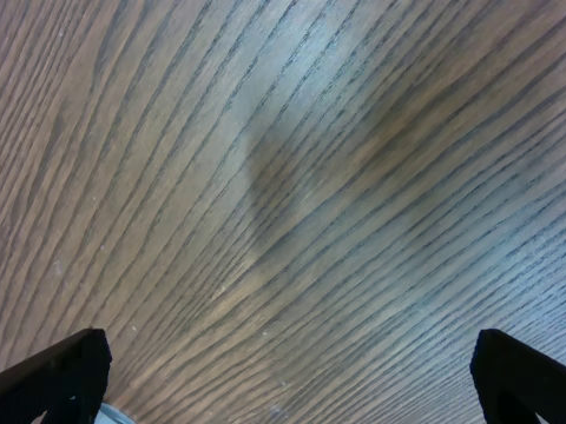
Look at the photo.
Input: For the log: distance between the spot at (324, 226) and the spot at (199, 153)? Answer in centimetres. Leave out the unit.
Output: 6.8
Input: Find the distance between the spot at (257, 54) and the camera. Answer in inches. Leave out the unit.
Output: 6.3
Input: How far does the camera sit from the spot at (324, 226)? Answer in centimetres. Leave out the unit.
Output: 18.0
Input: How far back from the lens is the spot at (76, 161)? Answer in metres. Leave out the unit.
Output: 0.197
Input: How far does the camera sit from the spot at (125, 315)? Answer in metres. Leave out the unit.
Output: 0.226
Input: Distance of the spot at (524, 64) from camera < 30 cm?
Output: yes
